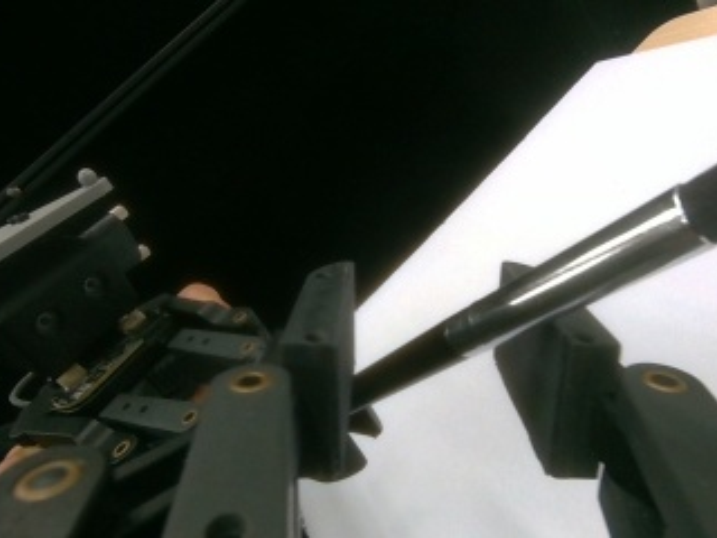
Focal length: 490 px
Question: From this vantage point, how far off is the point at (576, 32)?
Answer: 100.4 centimetres.

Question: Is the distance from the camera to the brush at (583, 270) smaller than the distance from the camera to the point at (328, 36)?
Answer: Yes.

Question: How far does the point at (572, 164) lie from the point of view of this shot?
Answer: 39.0 centimetres.

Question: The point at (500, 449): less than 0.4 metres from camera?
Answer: Yes.

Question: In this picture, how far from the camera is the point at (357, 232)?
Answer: 104.5 centimetres.

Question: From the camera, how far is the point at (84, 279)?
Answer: 18.3 centimetres.

